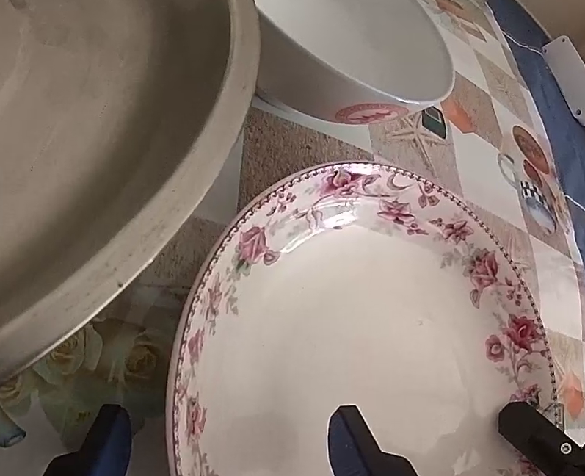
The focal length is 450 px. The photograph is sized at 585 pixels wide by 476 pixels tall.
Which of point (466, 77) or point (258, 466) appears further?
point (466, 77)

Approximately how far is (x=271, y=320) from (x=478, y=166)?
0.628ft

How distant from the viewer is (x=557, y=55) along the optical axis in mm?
485

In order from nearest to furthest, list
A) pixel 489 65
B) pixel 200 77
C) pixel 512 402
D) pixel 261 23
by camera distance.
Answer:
pixel 200 77
pixel 261 23
pixel 512 402
pixel 489 65

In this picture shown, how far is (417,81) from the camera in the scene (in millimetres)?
184

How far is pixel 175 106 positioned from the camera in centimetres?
11.2

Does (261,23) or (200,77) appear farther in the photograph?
(261,23)

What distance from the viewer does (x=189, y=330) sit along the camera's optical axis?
10.6cm

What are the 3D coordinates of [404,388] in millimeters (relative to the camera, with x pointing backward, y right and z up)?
(-162, 44, -56)

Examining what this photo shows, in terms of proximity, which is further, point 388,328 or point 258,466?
point 388,328

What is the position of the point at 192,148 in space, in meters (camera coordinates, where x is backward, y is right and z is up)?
(-0.088, -0.020, 0.018)

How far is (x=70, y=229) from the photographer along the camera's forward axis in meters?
0.095

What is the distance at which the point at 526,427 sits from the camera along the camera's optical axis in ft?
0.538

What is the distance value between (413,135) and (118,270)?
20.7cm

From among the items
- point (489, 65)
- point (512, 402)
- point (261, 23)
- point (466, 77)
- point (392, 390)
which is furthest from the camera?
point (489, 65)

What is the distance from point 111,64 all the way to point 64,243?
0.217 ft

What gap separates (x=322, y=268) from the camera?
0.527 feet

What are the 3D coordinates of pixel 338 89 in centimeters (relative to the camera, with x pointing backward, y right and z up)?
(-14.4, 1.6, 4.9)

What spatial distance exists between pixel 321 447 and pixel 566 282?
240 millimetres

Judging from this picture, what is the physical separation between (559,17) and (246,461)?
744mm

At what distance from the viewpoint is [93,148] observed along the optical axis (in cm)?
11.2

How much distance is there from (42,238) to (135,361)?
49 millimetres

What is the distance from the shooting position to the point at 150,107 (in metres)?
0.118
